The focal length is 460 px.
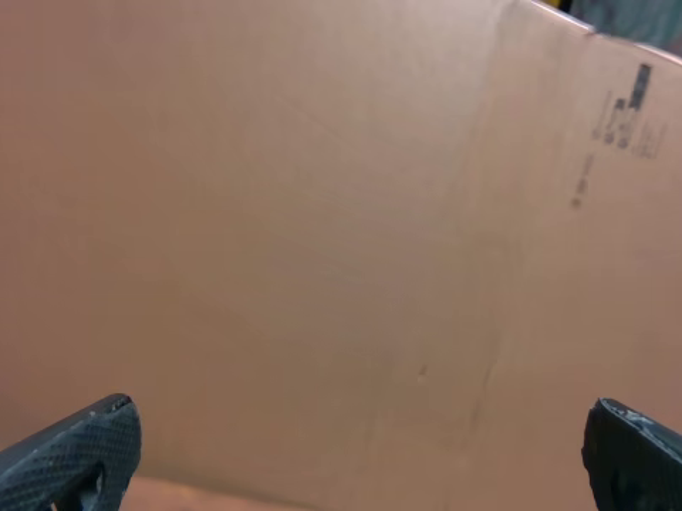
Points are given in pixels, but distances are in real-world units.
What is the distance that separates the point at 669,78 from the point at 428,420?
0.591 meters

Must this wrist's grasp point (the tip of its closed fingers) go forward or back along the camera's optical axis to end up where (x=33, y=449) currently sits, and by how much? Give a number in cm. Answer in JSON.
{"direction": "back", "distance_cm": 2.5}

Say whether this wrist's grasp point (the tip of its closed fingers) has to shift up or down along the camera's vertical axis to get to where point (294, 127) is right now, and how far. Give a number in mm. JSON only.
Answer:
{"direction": "up", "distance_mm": 196}

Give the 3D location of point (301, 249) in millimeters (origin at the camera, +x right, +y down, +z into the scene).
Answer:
(-49, -8, 603)

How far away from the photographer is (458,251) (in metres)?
0.620

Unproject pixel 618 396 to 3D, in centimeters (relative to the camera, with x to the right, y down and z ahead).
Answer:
(42.0, 21.4, 67.1)

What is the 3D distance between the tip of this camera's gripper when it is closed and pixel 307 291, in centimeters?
51.7

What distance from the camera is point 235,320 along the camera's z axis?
0.608 meters

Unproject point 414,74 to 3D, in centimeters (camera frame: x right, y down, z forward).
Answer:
(9.5, -23.3, 58.9)

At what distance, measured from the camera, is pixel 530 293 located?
63.7 cm

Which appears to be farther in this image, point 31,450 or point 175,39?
point 175,39

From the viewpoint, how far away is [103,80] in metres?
0.565

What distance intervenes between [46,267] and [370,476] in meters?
0.508

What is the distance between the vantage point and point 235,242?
59.6 centimetres

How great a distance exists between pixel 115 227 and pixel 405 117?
0.391 m

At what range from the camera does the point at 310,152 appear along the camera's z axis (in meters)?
0.590

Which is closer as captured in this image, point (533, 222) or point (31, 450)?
point (31, 450)

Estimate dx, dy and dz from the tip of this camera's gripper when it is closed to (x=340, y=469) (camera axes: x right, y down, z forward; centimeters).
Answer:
(-0.4, 26.5, 54.6)

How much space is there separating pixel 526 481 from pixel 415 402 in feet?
0.725

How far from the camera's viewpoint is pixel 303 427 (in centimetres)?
63.0

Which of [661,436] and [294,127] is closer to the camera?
[661,436]

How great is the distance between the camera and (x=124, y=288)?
0.595m

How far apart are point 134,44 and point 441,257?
46.4 cm

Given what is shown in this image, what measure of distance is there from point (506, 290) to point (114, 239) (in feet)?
1.706

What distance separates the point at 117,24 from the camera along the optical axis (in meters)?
0.559
